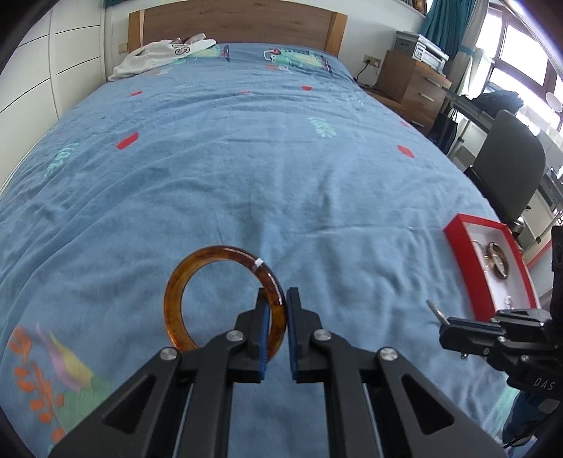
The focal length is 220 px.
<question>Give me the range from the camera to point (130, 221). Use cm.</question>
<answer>17.7 centimetres from the camera.</answer>
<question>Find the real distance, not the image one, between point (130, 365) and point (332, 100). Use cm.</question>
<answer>Roughly 70.1 centimetres.</answer>
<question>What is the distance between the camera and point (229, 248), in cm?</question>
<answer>11.8 centimetres from the camera.</answer>
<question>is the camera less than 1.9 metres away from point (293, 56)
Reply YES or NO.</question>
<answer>YES.</answer>
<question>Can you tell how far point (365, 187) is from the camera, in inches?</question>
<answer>10.4 inches, roughly.</answer>
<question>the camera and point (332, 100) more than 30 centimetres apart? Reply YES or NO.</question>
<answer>YES.</answer>
